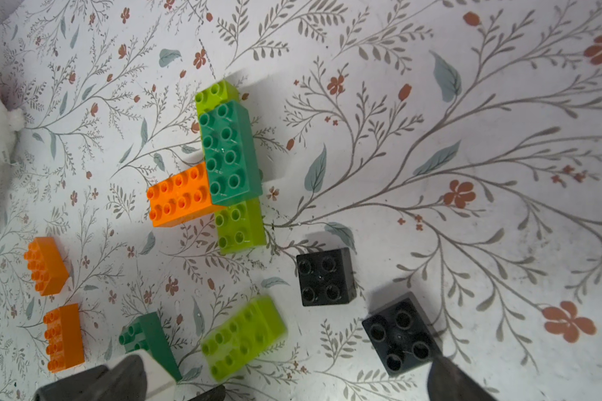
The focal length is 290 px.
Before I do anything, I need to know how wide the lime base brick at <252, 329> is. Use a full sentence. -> To grasp the lime base brick at <252, 329>, the gripper must open about 3.2 centimetres.
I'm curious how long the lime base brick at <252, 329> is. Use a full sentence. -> The longest measurement of the lime base brick at <252, 329> is around 6.7 centimetres.
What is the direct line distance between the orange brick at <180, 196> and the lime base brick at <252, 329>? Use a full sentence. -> The distance separating the orange brick at <180, 196> and the lime base brick at <252, 329> is roughly 10.8 centimetres.
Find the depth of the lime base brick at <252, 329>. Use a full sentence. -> In camera coordinates, the lime base brick at <252, 329> has a depth of 20.9 centimetres.
